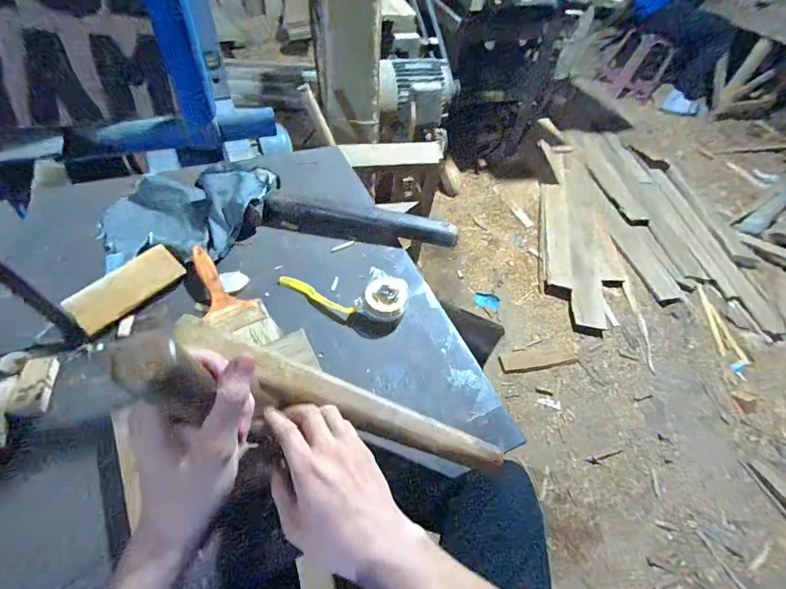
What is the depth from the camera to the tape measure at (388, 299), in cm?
53.2
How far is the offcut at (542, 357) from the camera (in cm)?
142.6
